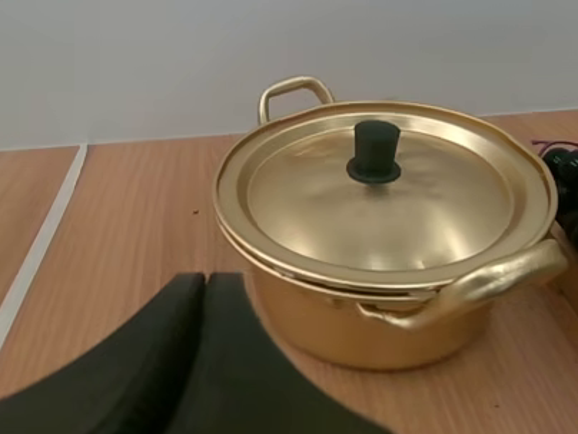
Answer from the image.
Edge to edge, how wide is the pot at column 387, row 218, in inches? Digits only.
6.2

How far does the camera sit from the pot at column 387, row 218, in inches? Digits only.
10.1

